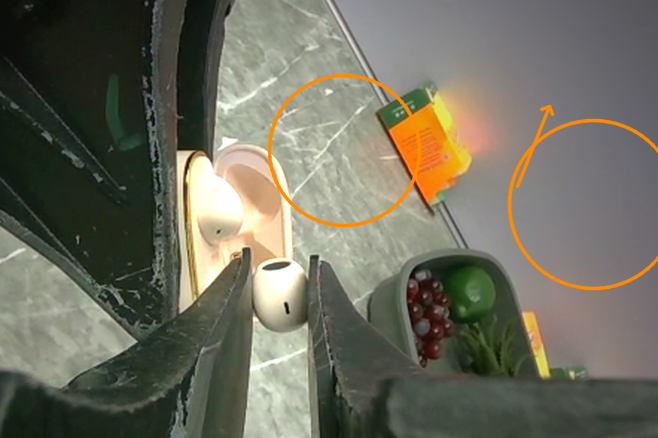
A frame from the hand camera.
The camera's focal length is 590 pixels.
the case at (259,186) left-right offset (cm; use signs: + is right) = -0.6
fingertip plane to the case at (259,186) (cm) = 2.7
